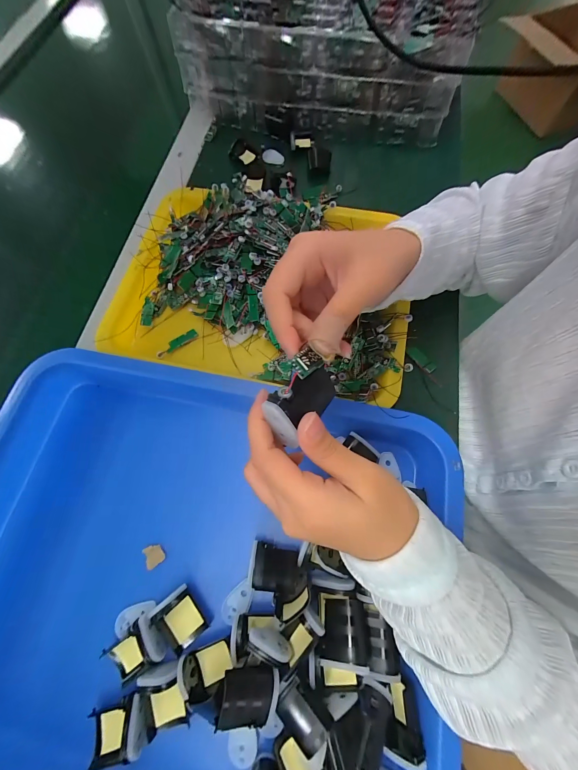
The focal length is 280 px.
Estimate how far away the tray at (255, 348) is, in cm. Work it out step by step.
Edges: (124, 273), (407, 329)
True size ≈ 33.8 cm
Size in pixels = √((407 − 124)² + (329 − 273)²) = 288 px
Distance from the camera = focal length × true size / size in pixels = 280 × 33.8 / 288 = 32.9 cm
